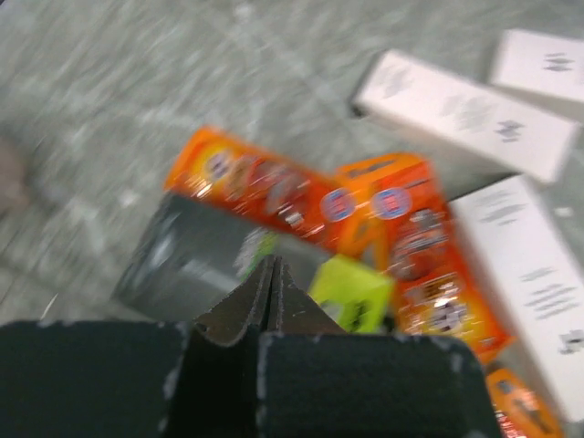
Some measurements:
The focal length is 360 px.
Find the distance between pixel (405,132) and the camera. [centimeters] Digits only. 31.0
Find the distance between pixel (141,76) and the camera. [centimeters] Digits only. 37.4
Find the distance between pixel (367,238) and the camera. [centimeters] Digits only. 29.5
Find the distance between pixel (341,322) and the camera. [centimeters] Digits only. 24.2
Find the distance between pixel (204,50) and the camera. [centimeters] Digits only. 37.3
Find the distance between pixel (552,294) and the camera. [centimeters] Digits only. 24.8
